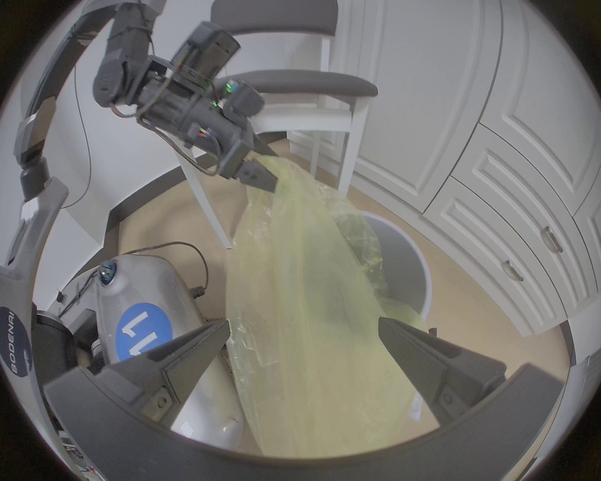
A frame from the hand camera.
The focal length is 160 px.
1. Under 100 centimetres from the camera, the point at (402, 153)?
yes
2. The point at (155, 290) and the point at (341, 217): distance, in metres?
They're about 0.319 metres apart.
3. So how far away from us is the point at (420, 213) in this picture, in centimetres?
Maybe 52.1 centimetres.
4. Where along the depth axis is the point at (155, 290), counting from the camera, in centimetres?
18.1 centimetres.
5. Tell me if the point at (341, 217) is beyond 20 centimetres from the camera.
yes
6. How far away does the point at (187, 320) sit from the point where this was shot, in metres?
I'd estimate 0.175 metres.
